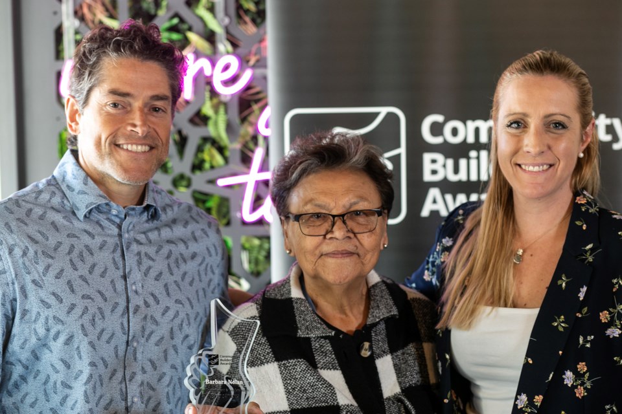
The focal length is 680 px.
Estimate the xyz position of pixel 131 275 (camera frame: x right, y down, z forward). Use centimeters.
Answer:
(-57, 22, 213)

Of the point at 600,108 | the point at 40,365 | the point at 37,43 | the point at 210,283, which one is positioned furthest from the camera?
the point at 37,43

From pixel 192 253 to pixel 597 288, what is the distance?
1.34 m

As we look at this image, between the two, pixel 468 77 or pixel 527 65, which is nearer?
pixel 527 65

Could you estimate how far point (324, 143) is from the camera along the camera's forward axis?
2359 mm

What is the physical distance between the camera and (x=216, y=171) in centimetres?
475

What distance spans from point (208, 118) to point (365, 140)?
2827 millimetres

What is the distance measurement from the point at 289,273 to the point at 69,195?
2.59 feet

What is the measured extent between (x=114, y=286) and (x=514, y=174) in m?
1.37

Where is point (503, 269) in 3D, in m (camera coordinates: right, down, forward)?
(0.67, 0.22, 2.36)

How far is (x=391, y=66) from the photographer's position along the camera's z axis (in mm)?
3350

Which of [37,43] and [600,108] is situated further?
[37,43]

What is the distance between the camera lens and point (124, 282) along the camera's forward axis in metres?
2.13

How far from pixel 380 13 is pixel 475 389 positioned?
6.17ft

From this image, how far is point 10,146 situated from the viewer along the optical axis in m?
4.68

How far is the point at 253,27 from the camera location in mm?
4863

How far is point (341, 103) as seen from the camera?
3.37m

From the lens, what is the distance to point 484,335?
227 cm

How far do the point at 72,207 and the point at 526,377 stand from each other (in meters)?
1.52

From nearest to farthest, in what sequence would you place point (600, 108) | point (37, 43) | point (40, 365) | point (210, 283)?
point (40, 365), point (210, 283), point (600, 108), point (37, 43)

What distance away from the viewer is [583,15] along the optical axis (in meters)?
3.23

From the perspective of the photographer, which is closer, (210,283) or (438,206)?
(210,283)

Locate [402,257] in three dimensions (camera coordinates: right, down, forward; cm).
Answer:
(46, 25, 339)
